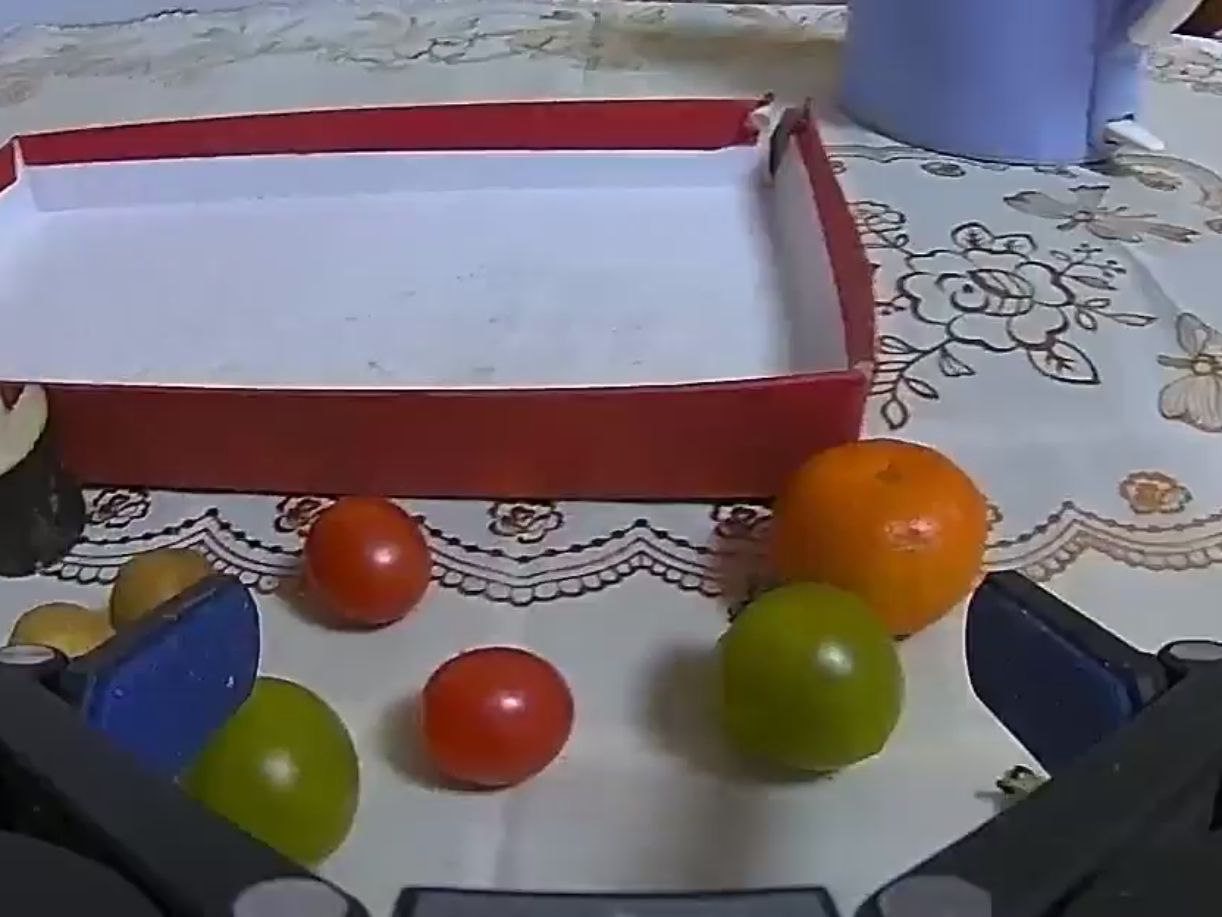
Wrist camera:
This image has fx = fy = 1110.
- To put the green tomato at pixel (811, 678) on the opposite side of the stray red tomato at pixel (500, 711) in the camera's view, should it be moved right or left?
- left
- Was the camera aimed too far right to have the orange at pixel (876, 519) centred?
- no
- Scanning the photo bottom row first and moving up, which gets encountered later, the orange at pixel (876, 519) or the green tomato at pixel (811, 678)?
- the orange
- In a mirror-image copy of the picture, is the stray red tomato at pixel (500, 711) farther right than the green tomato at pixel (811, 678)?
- yes
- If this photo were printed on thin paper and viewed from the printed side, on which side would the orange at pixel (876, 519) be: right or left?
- right
